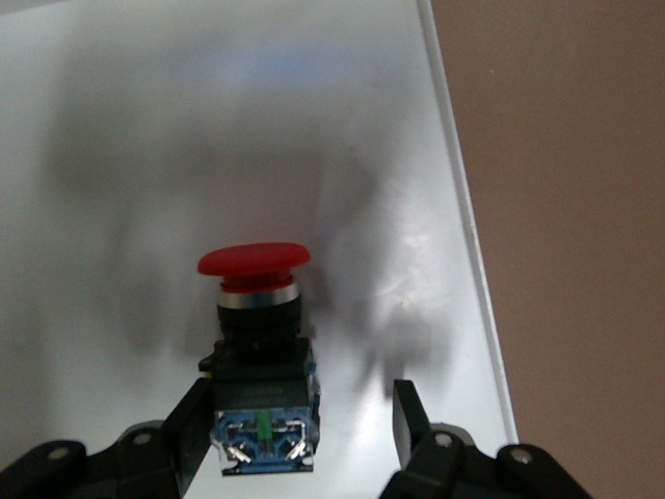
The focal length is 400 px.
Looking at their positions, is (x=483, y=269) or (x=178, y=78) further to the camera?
(x=483, y=269)

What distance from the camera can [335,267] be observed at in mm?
160

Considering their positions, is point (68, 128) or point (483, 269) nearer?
point (68, 128)

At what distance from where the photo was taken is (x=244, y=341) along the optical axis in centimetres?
13.6

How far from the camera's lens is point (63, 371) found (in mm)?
167

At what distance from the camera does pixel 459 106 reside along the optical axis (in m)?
0.29

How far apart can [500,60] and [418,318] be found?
0.732 feet

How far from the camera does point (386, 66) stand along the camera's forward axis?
0.15 m

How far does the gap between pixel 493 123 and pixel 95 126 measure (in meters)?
0.25

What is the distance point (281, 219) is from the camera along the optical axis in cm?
16.0

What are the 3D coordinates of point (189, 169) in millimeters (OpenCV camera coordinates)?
(-58, -32, 159)

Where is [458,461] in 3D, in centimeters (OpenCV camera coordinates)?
(3.2, 5.4, 10.3)

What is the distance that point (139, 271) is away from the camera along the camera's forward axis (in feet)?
0.54

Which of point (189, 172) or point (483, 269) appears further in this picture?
point (483, 269)

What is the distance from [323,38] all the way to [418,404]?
0.14 m

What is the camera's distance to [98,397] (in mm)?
168

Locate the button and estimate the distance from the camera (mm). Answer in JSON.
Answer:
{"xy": [255, 261], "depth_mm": 135}

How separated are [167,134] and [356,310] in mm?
102
